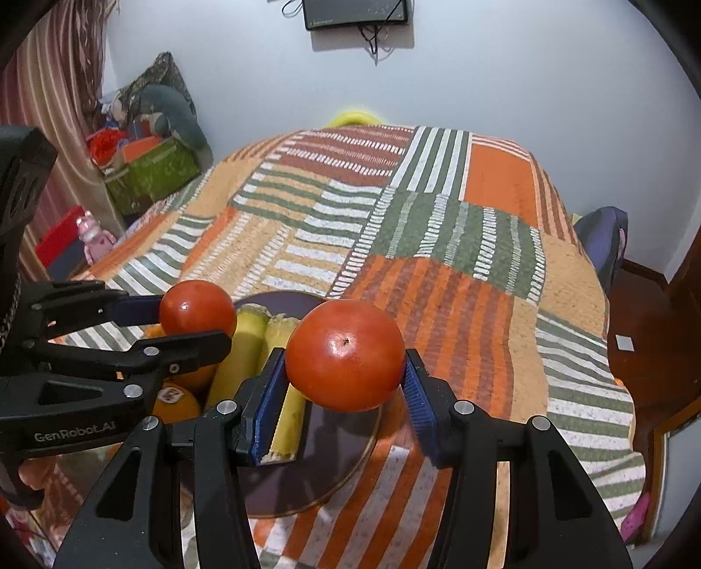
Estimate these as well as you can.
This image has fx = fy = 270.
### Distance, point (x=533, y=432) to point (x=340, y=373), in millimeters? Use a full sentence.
The straight-line distance between point (x=533, y=432) and point (x=340, y=373) is 68 mm.

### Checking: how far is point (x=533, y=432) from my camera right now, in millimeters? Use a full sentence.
In camera coordinates, point (x=533, y=432) has a depth of 57 mm.

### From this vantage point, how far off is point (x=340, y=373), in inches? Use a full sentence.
The range from the camera to point (x=340, y=373) is 3.6 in.

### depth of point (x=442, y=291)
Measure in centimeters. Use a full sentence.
The distance between the lens and point (x=442, y=291) is 24.8 cm.

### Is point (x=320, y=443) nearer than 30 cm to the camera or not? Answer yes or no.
yes

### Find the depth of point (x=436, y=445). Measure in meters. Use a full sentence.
In camera coordinates, point (x=436, y=445) has a depth of 0.064 m.

